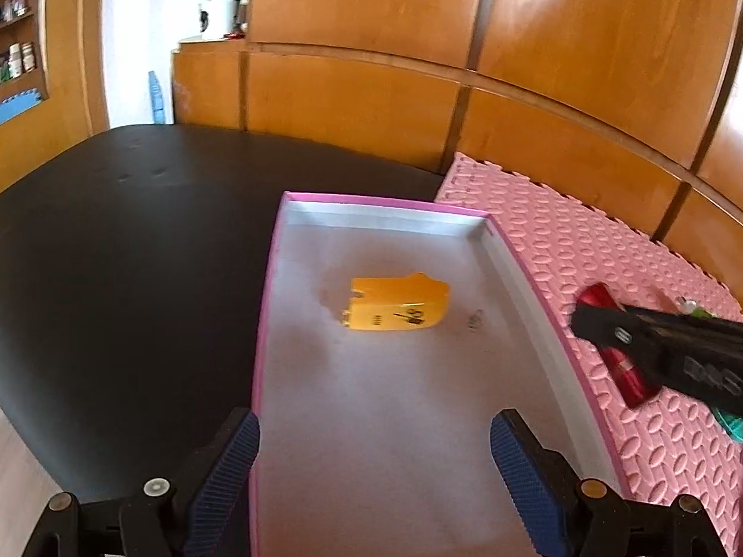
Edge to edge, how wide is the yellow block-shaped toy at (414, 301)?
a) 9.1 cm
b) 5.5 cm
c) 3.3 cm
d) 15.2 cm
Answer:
c
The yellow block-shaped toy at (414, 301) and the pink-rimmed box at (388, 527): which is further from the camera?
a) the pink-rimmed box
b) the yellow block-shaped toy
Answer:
b
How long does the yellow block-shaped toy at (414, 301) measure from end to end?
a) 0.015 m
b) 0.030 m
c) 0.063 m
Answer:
c
